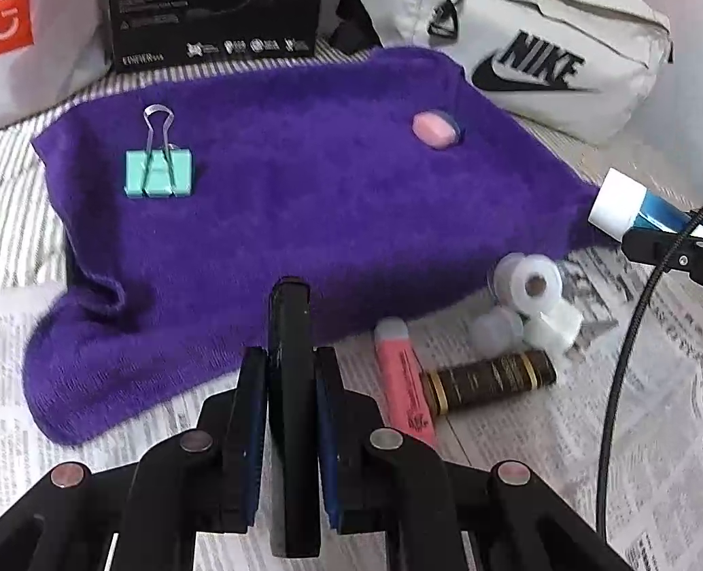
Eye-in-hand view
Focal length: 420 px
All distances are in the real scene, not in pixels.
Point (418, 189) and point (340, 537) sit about 0.216m from each other.
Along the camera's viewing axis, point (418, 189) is 0.277m out.
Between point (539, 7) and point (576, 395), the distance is 0.350m.
